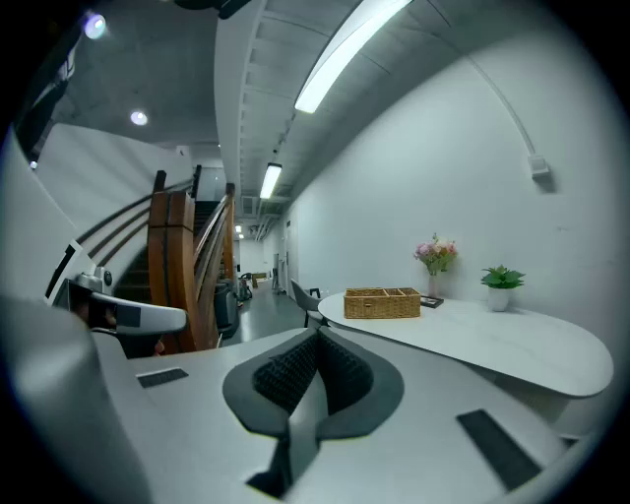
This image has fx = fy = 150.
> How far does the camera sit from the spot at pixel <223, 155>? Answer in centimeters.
Around 168.3 centimeters
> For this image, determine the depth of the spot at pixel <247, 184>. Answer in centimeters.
Around 308.6 centimeters
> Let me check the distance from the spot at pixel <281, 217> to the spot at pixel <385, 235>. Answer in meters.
Around 3.818 meters
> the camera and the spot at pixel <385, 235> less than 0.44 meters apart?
No
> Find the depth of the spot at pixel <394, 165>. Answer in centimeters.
Around 95.7 centimeters
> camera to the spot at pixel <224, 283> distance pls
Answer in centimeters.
Around 184.6 centimeters
